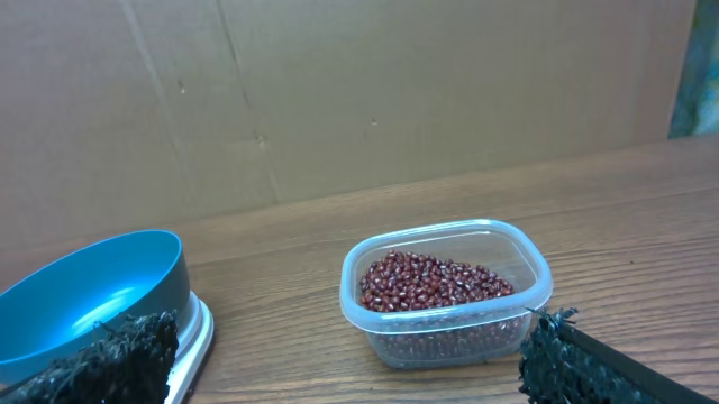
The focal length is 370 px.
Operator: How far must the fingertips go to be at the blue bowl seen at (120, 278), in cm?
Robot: 39.4 centimetres
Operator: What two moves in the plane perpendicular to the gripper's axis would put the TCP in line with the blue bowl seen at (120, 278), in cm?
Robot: 25.7 centimetres to the left; 16.8 centimetres down
